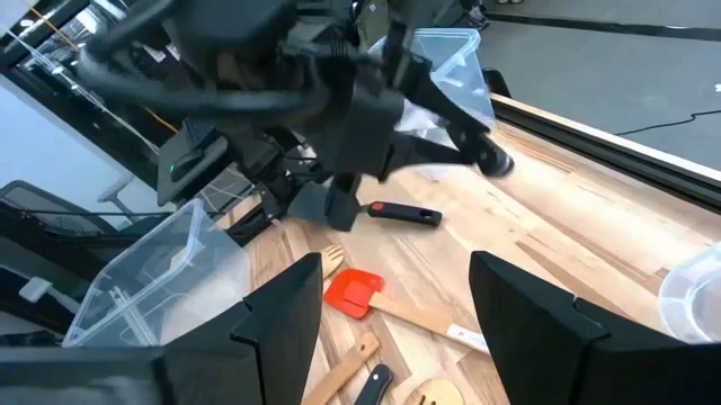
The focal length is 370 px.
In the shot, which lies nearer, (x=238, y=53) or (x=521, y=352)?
(x=521, y=352)

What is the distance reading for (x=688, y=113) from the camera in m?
1.35

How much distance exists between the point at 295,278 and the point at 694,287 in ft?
0.68

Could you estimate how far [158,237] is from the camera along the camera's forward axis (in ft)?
2.28

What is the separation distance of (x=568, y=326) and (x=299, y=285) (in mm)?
54

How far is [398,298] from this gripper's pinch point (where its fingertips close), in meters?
0.37

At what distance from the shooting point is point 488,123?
0.57 m

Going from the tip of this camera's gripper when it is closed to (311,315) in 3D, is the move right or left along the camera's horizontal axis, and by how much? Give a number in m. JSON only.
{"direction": "left", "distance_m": 0.024}

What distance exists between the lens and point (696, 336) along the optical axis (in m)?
0.17

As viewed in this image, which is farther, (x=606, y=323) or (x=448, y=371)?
(x=448, y=371)

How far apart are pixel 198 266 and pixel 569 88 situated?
6.188 feet

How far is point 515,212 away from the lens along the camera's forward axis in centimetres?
45.3

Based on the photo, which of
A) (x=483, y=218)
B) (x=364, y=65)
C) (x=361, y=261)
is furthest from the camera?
(x=361, y=261)

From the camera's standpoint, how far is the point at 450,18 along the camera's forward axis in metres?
3.02

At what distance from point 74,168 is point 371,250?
11.878 ft

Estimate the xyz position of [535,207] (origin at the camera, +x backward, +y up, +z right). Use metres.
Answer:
(-0.441, -0.006, 0.205)

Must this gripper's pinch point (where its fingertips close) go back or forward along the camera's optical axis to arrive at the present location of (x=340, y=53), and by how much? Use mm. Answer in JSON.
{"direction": "forward", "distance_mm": 95}

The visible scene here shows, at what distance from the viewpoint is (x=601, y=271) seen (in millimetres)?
352

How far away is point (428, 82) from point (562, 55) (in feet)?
7.15

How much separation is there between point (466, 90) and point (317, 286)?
485 mm

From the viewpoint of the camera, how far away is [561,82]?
1852mm

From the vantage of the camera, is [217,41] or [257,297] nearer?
[257,297]

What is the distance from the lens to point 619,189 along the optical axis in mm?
397

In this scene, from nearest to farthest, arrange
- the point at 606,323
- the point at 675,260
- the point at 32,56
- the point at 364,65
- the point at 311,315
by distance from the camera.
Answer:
the point at 606,323
the point at 311,315
the point at 364,65
the point at 675,260
the point at 32,56

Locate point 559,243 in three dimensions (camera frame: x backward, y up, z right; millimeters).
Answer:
(-395, -45, 209)

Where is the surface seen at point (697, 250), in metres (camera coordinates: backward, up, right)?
(-0.320, -0.043, 0.293)

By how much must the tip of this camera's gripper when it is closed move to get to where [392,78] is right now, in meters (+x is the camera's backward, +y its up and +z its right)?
(-0.134, 0.102, 0.007)
